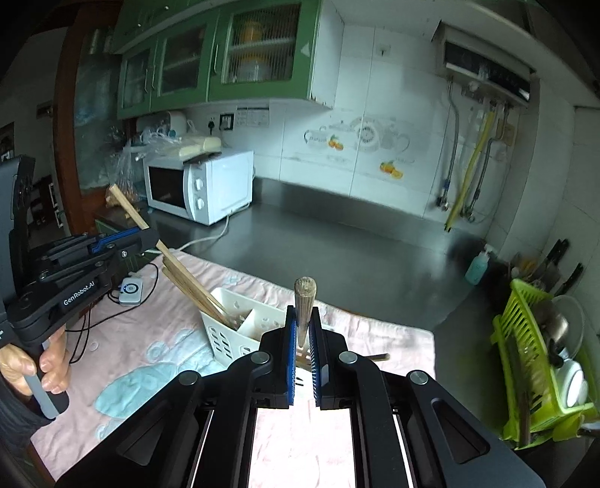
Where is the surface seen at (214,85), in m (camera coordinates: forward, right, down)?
(0.583, -0.286, -0.573)

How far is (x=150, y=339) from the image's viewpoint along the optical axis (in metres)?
0.39

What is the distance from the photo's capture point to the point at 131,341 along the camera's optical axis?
14.49 inches

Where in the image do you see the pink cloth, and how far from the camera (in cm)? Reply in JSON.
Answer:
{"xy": [158, 338], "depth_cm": 39.5}

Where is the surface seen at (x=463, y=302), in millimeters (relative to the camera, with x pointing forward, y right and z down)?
(617, 546, 157)

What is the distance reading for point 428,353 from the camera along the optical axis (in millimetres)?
429

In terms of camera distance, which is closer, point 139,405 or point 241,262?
point 139,405

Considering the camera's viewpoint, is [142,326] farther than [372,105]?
No

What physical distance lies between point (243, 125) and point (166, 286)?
0.81 meters

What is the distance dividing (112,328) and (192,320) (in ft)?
0.68

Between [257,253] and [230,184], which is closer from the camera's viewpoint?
[257,253]

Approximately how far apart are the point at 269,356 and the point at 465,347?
627 mm

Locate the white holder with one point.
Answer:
[233, 327]

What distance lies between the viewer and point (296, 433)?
287 mm

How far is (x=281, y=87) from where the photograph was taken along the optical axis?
0.53m

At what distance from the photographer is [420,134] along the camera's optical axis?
715 mm

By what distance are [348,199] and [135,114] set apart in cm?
111.2

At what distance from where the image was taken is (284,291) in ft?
1.86

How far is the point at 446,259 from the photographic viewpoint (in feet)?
2.77
